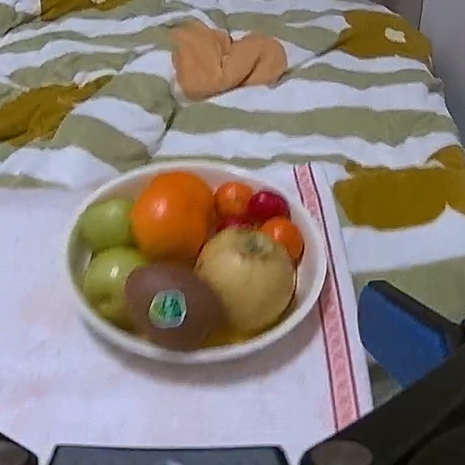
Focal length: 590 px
Would a right-to-left scan of this photo reach the kiwi at (173, 308) before the red fruit at (265, 205)?
[A] no
[B] yes
-> A
Suppose the picture is drawn on a screen starting at its top row. Which shows up first, the kiwi at (173, 308) or the red fruit at (265, 205)?
[A] the red fruit
[B] the kiwi
-> A
If the arm must stay on the far side of the red fruit at (265, 205) from the kiwi at (173, 308), which side of the red fruit at (265, 205) should it be on, left or right?
[A] left
[B] right
-> B
